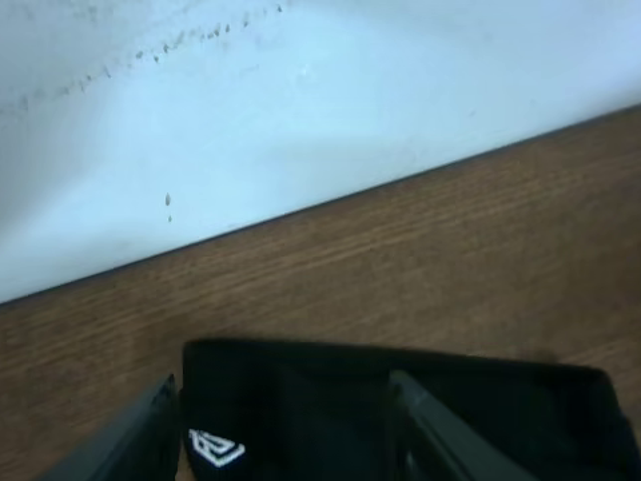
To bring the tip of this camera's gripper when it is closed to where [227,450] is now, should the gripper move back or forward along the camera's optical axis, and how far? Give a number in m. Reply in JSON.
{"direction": "forward", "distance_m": 0.048}

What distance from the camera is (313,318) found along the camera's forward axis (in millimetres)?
165

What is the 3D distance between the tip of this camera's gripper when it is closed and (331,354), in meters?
0.07

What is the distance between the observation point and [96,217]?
0.14m

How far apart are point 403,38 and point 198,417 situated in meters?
0.14

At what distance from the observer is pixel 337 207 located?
0.604ft

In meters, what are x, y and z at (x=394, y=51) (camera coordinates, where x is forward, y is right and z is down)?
(0.122, 0.020, -0.052)

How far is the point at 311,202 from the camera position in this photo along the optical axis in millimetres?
183

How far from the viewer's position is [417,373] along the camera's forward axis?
0.516 feet

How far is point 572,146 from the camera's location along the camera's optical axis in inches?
7.98

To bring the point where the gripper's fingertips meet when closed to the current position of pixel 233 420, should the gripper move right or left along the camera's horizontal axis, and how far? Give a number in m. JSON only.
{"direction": "left", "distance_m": 0.021}

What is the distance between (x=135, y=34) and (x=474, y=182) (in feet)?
0.49

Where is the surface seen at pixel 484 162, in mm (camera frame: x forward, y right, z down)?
(197, 72, -34)

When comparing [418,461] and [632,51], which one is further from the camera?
[632,51]

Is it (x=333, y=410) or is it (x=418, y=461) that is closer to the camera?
(x=418, y=461)

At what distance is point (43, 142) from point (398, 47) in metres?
0.10

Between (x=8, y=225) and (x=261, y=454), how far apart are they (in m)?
0.11

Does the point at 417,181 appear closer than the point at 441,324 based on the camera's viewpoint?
No

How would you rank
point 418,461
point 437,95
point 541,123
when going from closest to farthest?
point 418,461, point 437,95, point 541,123

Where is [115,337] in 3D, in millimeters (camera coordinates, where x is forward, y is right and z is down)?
(157, -77, 37)

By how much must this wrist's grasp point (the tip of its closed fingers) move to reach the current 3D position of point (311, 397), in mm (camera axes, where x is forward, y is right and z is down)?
(57, 6, 21)

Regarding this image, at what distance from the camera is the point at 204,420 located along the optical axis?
146mm

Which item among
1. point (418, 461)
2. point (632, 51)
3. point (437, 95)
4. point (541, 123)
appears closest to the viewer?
point (418, 461)

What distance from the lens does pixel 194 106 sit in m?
0.11

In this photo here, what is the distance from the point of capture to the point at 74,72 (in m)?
0.09

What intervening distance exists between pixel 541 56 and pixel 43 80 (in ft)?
0.49

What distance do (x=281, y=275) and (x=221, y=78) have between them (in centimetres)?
8.5
